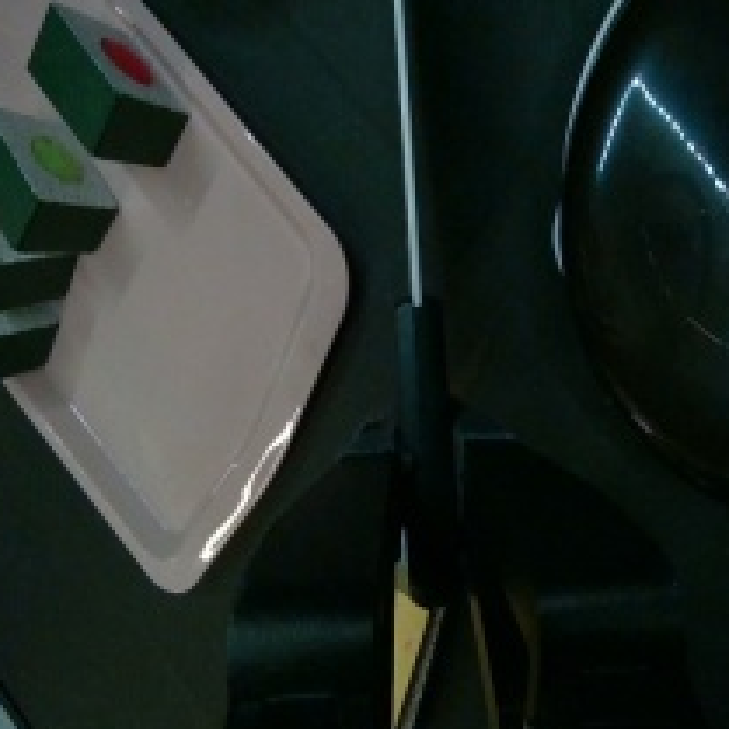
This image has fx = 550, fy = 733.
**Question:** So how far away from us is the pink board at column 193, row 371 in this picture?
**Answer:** 23.8 cm.

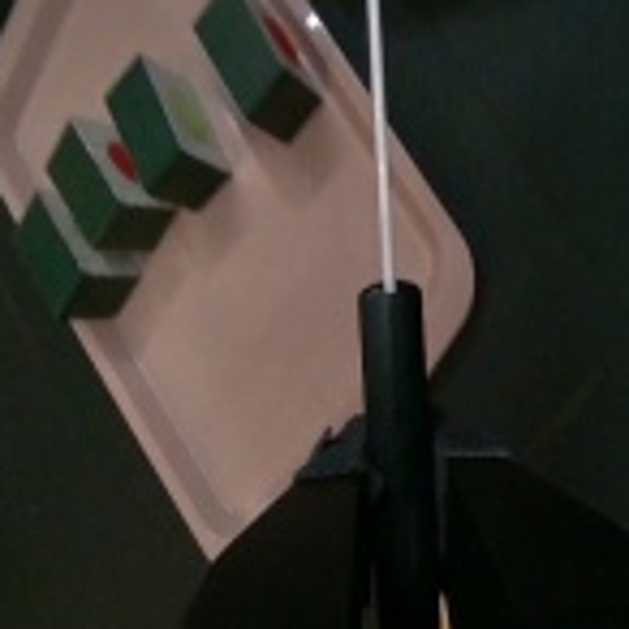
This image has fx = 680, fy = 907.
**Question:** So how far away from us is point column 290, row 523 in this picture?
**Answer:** 9.7 cm.

